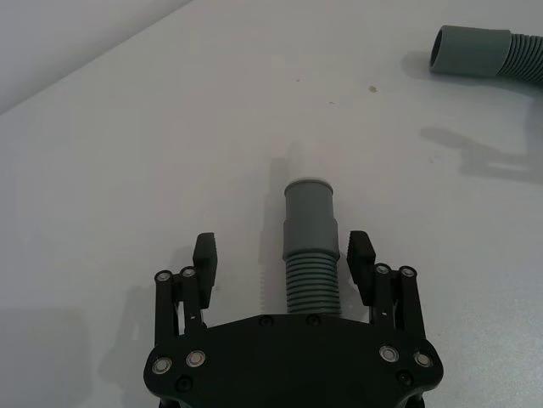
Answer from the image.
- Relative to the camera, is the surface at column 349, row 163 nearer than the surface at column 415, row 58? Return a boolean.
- true
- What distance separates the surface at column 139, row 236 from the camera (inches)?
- about 7 inches
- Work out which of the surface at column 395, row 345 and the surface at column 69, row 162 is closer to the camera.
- the surface at column 395, row 345
